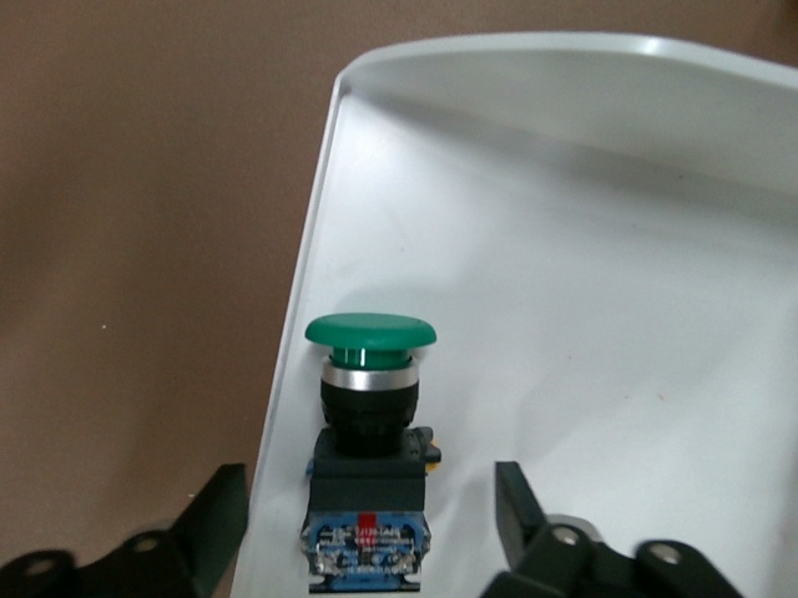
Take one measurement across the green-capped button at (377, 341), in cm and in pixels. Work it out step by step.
Real span ≈ 3.4 cm
Opposite edges: (313, 341), (434, 341)
Span in pixels = 434 − 313 = 121 px
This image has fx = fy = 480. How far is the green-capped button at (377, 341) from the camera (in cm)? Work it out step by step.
Distance from the camera = focal length × real span ÷ span in pixels = 480 × 3.4 ÷ 121 = 13.5 cm
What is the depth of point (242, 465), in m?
0.151
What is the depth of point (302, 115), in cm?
23.9
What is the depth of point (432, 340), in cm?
13.7
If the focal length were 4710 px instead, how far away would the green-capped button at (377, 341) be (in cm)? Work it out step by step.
Distance from the camera = focal length × real span ÷ span in pixels = 4710 × 3.4 ÷ 121 = 132.3 cm
